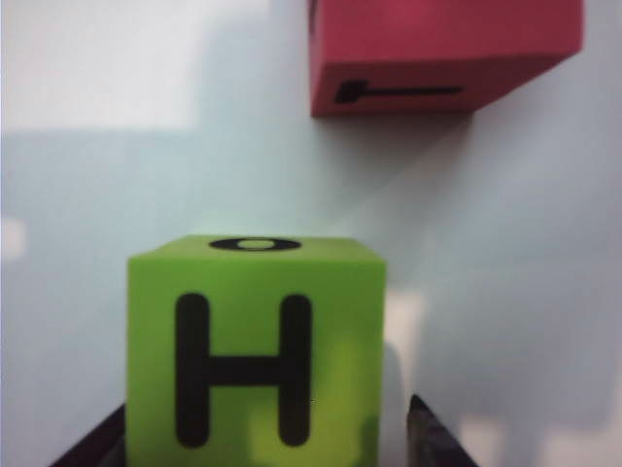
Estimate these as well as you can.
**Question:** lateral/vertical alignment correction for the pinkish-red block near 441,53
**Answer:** Right 3.2cm, then up 6.9cm

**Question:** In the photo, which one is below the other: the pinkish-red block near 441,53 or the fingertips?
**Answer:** The fingertips

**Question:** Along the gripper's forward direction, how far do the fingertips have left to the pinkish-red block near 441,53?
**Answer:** About 2.4cm

